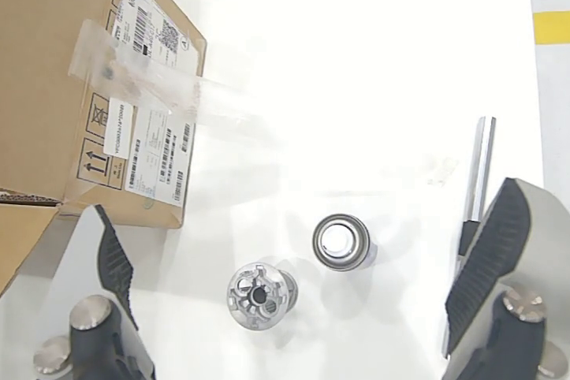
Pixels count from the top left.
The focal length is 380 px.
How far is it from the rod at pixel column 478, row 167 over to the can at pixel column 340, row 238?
roughly 17.1 cm
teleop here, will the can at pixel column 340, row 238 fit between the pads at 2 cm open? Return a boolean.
False
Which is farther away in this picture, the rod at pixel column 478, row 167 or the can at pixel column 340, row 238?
The rod is further away.
